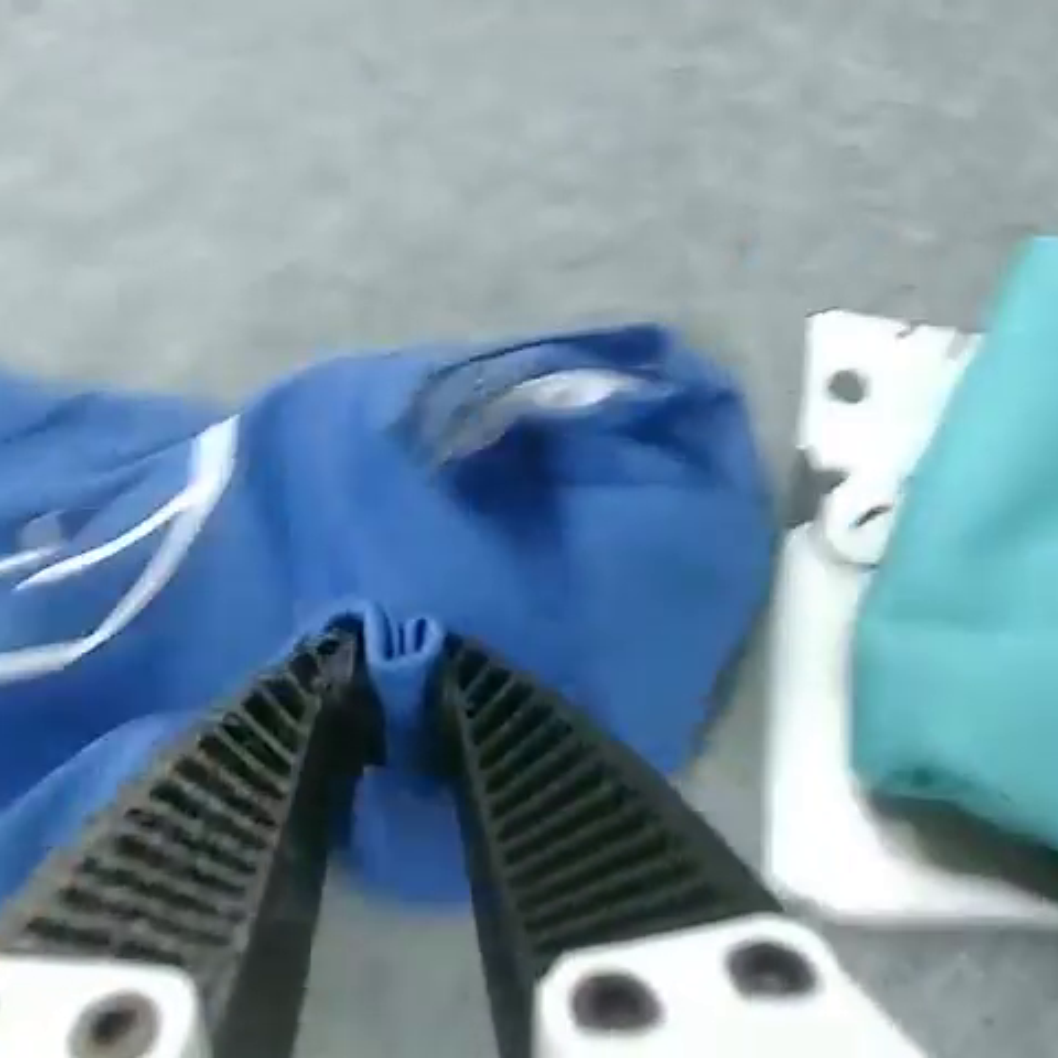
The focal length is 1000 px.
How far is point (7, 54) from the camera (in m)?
0.30
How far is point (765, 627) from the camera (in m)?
0.26
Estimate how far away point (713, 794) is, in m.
0.25
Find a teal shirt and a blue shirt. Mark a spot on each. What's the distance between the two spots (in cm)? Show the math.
Teal shirt: at (1021, 598), depth ≈ 22.0 cm
Blue shirt: at (558, 519), depth ≈ 22.7 cm
Difference across the image ≈ 10.2 cm
Depth difference = 22.7 − 22.0 = 0.7 cm
Total distance = √(difference across the image² + depth difference²) = √(10.2² + 0.7²) = 10.2 cm
